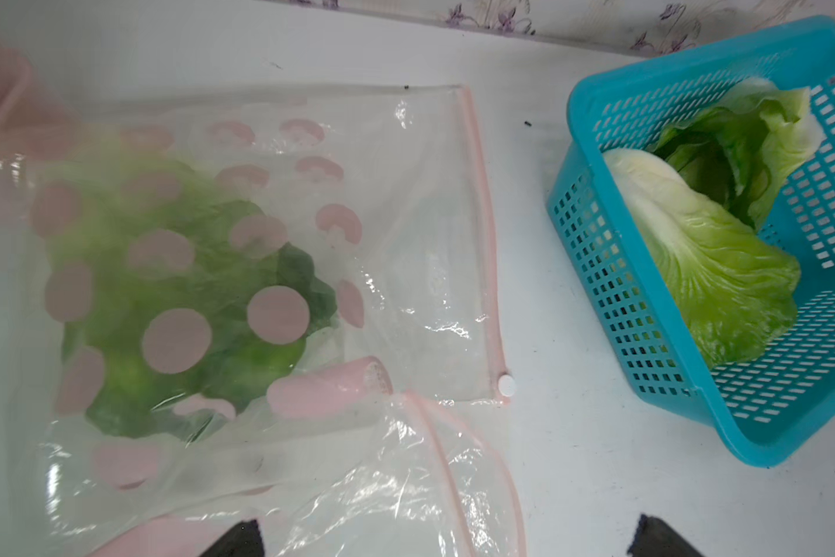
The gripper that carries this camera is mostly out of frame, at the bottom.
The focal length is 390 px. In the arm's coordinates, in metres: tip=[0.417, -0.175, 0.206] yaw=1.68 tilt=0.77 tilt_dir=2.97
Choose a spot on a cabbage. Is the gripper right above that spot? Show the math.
Cabbage: pixel (731, 278)
Where the gripper would land: (378, 469)
Error right in the picture ≈ 0.241 m
Error up in the picture ≈ 0.124 m
Picture right, in the arm's axes = (cos(yaw), sin(yaw)) = (cos(1.68), sin(1.68)) = (-0.109, 0.994)
Picture up, in the arm's axes = (-sin(yaw), cos(yaw)) = (-0.994, -0.109)
Move = error right × picture right + error up × picture up = 0.241 × (-0.109, 0.994) + 0.124 × (-0.994, -0.109) = (-0.150, 0.226) m
Goal = tip + move = (0.417, -0.175) + (-0.150, 0.226) = (0.267, 0.051) m
Distance to move = √((-0.150)² + 0.226²) = 0.271 m
Lined up (within 0.02 m)? 0.271 ≥ 0.02, so no
